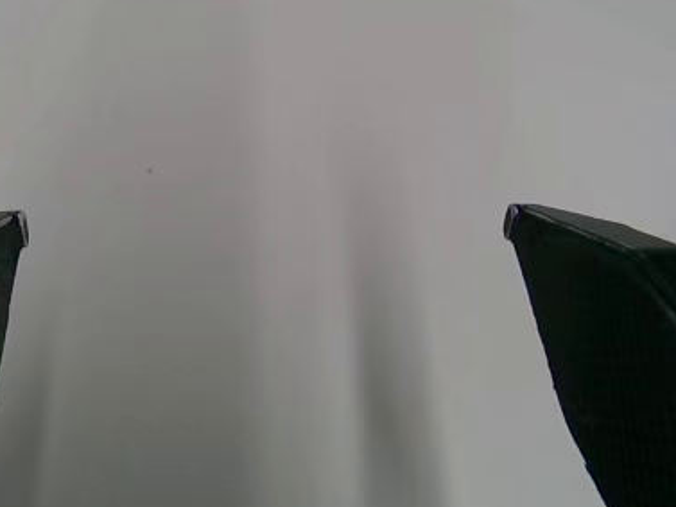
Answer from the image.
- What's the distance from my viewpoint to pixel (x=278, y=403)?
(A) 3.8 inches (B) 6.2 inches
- (B)
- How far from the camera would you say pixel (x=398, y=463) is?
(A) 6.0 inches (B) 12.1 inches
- (A)
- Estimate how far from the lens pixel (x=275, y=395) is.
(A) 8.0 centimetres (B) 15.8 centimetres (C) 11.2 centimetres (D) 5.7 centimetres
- (B)
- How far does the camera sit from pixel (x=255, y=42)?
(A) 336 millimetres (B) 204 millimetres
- (B)
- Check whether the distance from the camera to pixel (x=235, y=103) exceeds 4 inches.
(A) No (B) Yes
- (B)
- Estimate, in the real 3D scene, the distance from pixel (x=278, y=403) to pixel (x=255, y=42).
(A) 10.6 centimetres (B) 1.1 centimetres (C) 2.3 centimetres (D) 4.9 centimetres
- (A)
